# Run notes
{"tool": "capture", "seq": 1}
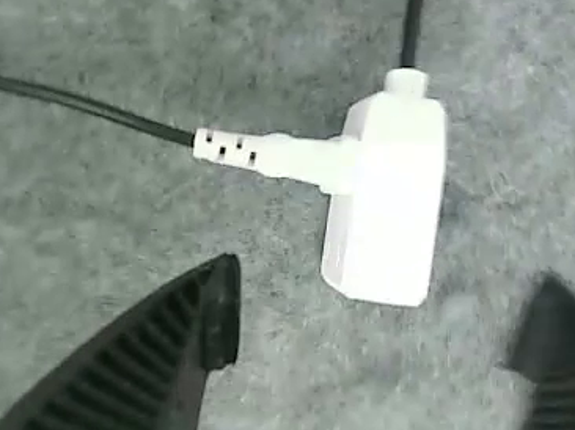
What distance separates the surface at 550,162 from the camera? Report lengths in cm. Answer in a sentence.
I'd estimate 20.0 centimeters.

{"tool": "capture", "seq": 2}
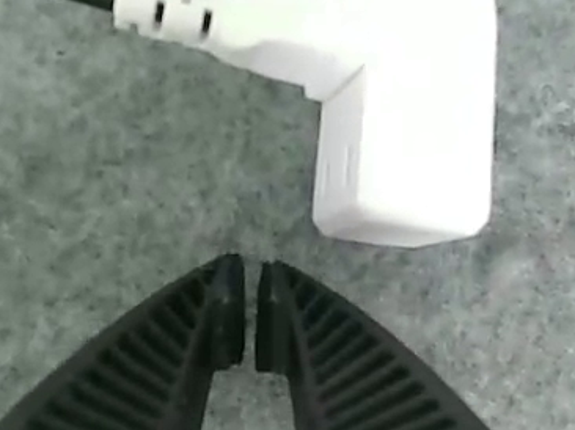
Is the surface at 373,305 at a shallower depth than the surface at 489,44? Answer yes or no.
no

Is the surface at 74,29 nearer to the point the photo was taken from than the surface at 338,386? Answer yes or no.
no

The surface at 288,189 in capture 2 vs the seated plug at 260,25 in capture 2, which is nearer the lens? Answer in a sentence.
The seated plug at 260,25 in capture 2 is in front.

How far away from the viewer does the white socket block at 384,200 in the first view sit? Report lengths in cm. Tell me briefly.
Looks like 16.8 centimeters.

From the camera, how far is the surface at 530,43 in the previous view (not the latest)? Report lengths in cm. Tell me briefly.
Approximately 19.5 centimeters.

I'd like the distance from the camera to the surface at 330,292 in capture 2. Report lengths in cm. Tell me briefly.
Depth: 11.4 centimeters.

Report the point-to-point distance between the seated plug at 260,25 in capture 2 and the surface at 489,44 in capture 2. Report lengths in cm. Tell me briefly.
Just about 3.6 centimeters.

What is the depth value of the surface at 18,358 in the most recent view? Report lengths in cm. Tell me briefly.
Roughly 12.0 centimeters from the viewpoint.

